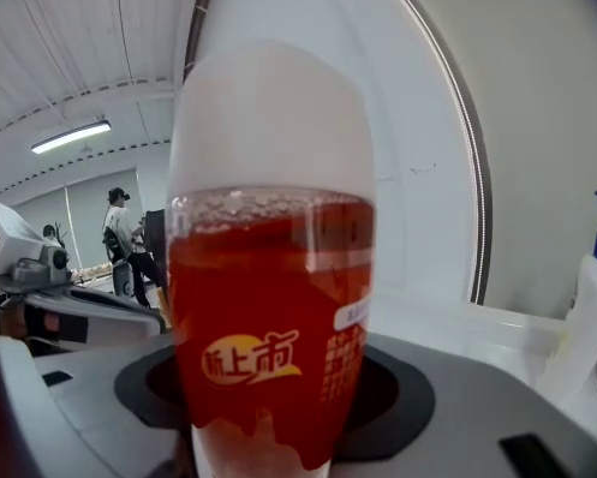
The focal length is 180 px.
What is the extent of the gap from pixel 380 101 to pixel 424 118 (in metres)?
0.077

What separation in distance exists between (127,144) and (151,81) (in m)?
1.777

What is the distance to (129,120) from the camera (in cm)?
180.7

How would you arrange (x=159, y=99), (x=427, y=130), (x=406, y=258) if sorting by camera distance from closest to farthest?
1. (x=427, y=130)
2. (x=406, y=258)
3. (x=159, y=99)

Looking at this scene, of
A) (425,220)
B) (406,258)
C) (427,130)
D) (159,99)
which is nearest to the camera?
(427,130)

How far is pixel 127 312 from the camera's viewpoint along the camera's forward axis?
9.3cm

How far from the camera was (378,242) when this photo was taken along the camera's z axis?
12.61 inches

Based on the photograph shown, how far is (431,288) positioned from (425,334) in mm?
71

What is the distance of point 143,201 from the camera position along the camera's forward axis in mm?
2776

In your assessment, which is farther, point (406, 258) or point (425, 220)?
point (406, 258)

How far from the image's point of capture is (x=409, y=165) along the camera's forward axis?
240mm

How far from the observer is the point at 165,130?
2.384m

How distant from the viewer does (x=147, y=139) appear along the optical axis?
8.162ft

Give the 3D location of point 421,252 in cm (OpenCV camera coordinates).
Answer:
(19.2, 2.2, 26.2)

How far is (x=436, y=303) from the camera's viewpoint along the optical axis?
247 mm

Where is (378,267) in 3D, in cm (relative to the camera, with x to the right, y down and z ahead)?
(15.2, 5.3, 33.3)

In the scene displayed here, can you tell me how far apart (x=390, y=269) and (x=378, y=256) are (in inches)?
1.26

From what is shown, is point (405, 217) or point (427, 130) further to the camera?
point (405, 217)

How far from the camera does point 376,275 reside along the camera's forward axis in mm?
341

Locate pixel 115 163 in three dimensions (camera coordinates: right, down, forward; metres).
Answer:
(-3.650, -1.522, 2.421)

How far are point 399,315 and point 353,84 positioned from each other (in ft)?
1.297

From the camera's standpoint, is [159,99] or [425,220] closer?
[425,220]

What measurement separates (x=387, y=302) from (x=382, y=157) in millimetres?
242
